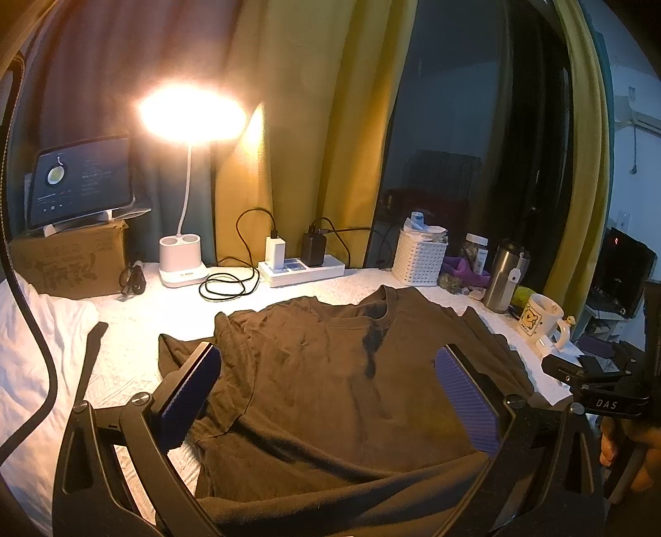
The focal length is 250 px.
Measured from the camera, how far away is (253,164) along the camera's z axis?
1.406ft

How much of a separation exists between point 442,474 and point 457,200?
828 mm

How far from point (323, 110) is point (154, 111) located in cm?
32.9

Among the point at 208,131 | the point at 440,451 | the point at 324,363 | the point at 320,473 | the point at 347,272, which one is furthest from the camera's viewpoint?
the point at 347,272

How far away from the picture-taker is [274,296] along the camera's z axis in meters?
0.475

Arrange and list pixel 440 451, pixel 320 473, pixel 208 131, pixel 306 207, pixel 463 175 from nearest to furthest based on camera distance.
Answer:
pixel 320 473
pixel 440 451
pixel 208 131
pixel 306 207
pixel 463 175

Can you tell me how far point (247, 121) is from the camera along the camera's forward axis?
1.233 ft

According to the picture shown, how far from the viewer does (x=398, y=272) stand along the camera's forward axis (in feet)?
2.051

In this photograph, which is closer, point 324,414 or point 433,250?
point 324,414

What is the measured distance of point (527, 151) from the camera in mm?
770

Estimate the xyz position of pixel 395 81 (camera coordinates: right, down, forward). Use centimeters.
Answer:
(12.6, -36.8, 37.1)

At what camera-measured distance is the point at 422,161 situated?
2.107 ft

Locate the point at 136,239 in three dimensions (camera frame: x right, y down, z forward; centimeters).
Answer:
(-42.4, -7.5, 43.7)

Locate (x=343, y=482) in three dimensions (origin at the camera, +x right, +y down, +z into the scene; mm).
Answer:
(13, 196, 178)

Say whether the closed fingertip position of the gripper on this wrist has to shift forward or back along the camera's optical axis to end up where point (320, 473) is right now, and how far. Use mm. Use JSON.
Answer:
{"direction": "forward", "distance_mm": 55}

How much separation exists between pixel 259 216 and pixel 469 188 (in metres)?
0.754

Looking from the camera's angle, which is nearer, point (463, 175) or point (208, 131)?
point (208, 131)

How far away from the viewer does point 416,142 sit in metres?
0.606

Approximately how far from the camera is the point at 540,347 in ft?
1.205

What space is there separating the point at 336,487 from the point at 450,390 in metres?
0.176

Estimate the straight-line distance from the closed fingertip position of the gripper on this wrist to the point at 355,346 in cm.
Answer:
23.2

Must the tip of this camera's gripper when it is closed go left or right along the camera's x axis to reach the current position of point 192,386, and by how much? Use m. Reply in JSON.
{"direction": "left", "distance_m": 0.052}

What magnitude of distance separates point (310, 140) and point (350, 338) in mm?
389

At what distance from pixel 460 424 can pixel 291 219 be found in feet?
1.618

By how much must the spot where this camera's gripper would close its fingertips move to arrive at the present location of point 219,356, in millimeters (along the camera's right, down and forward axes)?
(-50, 4, -26)

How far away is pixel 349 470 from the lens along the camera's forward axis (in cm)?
18.7

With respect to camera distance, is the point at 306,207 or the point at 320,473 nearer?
the point at 320,473
